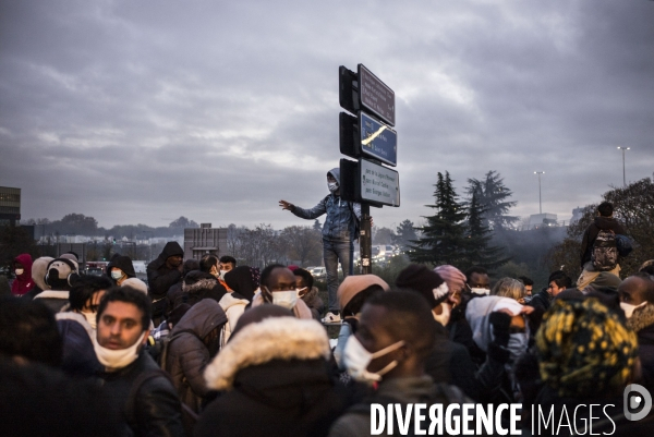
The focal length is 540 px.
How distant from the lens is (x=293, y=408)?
7.59 feet

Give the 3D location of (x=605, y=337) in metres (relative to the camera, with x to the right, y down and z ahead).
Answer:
(1.20, 0.51, 2.35)

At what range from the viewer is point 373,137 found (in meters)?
8.16

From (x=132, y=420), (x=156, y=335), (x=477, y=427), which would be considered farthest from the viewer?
(x=156, y=335)

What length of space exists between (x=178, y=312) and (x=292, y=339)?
291 cm

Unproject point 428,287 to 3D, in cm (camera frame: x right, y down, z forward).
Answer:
(67, 45, 360)

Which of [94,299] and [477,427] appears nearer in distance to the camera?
[477,427]

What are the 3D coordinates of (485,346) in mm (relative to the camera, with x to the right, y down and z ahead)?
(1032, 830, 3543)

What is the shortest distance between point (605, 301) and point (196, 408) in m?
2.85

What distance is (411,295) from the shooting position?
2.33 meters

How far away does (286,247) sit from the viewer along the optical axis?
125ft

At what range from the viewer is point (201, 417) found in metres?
2.41

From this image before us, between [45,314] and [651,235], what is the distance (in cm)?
1854

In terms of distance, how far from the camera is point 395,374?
2.15 meters

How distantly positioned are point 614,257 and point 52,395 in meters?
6.57

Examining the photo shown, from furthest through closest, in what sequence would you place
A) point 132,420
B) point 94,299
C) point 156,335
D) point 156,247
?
point 156,247
point 156,335
point 94,299
point 132,420

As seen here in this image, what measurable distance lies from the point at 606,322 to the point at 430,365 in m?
0.86

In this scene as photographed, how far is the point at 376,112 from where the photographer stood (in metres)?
8.37

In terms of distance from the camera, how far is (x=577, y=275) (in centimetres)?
2152

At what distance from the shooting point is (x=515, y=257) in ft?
129

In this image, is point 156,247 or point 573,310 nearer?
point 573,310

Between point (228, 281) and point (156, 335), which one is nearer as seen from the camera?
point (228, 281)

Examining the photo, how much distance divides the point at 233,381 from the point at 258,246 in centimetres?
3691
